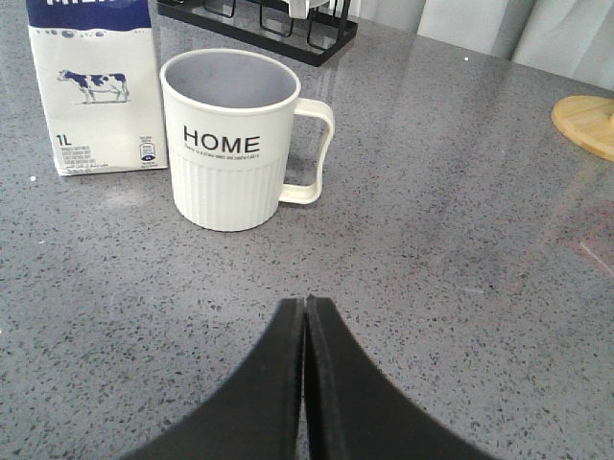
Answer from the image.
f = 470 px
Query: What margin of depth does pixel (424, 44) have over pixel (593, 385)? Roughly is fine. Say it as you would aloud.
Result: Thirty-six centimetres
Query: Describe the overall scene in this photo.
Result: Several items sit on a dark grey speckled countertop, including a white mug and a carton. Part of a black rack is visible at the top edge, and a round wooden item is at the right edge. A dark pointed gripper part reaches in from the bottom.
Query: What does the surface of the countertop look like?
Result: It is dark grey with many small light and dark speckles.
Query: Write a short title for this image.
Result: Kitchen Items on a Speckled Countertop
Query: Give the depth of the cup at (232, 143) relative to the camera. Roughly is fine. Say it as you would aloud.
Result: Twenty-seven centimetres
